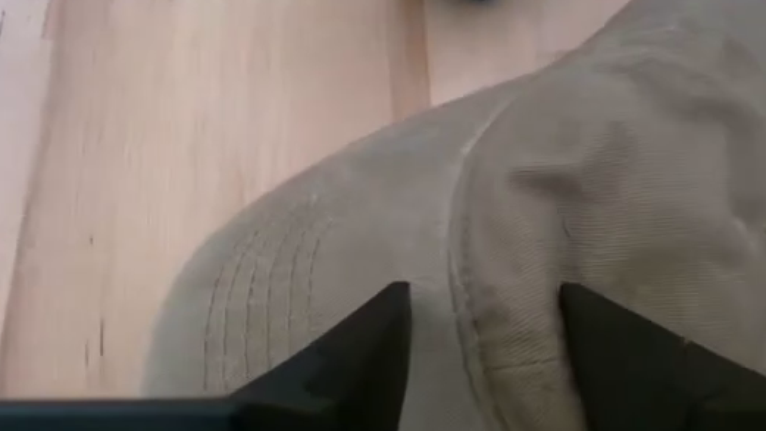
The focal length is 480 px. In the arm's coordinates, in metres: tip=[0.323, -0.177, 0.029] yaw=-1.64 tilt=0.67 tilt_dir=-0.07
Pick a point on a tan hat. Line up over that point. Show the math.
Tan hat: at (631, 190)
Where the gripper would land: (487, 308)
Error right in the image ≈ 0.036 m
Error up in the image ≈ 0.030 m
Image right, in the arm's axes = (cos(yaw), sin(yaw)) = (cos(-1.64), sin(-1.64)) = (-0.069, -0.998)
Image up, in the arm's axes = (-sin(yaw), cos(yaw)) = (0.998, -0.069)
Move = error right · image right + error up · image up = 0.036 · (-0.069, -0.998) + 0.030 · (0.998, -0.069) = (0.027, -0.038) m
New position = tip + move = (0.323, -0.177) + (0.027, -0.038) = (0.350, -0.215) m
Length of the move = √(0.027² + (-0.038)²) = 0.047 m
Already lined up (within 0.02 m)? 0.047 ≥ 0.02, so no
